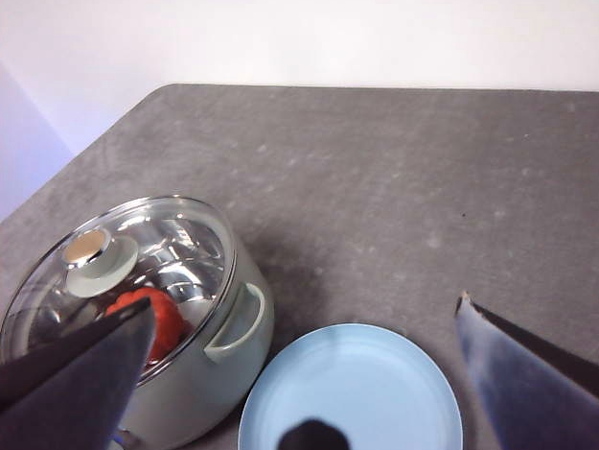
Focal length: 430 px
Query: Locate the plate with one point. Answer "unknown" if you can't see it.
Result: (376, 399)
